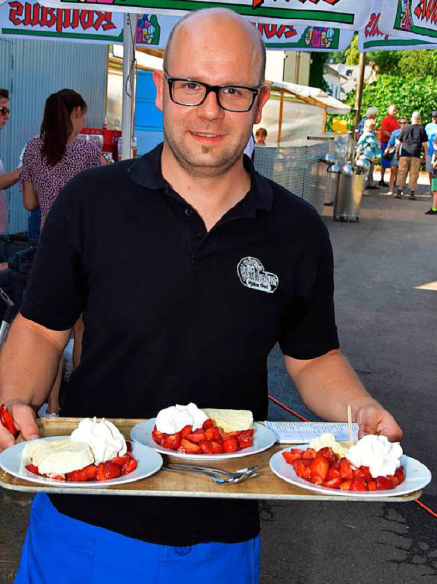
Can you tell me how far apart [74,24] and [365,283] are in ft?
20.2

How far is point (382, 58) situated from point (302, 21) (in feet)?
157

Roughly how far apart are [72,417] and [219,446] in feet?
1.42

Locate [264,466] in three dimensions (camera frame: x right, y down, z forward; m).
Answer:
(0.12, 0.45, 2.08)

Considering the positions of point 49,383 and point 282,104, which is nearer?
point 49,383

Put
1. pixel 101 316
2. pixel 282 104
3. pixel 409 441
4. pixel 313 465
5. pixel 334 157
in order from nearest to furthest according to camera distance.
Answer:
pixel 313 465
pixel 101 316
pixel 409 441
pixel 334 157
pixel 282 104

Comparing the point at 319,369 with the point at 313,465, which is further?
the point at 319,369

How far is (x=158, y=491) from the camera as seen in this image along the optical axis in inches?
71.8

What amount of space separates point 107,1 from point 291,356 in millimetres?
3221

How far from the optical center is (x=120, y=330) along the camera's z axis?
2320 mm

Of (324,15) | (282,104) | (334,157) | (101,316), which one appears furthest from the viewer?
(282,104)

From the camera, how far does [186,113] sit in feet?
7.43

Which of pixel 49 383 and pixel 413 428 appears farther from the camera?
pixel 413 428

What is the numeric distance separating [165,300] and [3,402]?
1.72ft

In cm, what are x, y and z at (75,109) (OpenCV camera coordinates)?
(-115, -147, 651)

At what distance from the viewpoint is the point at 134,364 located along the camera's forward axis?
2.34 meters

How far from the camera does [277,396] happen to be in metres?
7.21

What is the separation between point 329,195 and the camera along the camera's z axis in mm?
22478

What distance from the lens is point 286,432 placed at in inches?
90.3

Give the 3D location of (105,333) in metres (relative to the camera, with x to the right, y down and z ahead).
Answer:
(-0.32, 0.12, 2.34)

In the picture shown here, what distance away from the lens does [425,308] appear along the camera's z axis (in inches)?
451

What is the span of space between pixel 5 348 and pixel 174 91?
90 centimetres

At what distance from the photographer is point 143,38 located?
33.0ft
